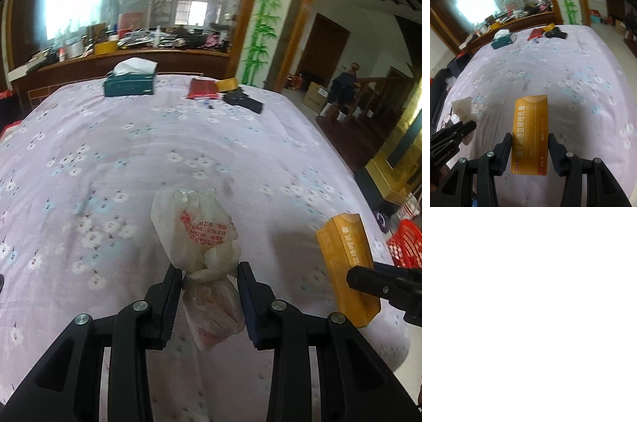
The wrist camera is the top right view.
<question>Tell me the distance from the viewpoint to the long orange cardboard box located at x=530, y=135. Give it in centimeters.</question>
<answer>Approx. 10.8 centimeters.</answer>
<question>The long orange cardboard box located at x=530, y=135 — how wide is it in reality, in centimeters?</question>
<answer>Approx. 4.2 centimeters.</answer>
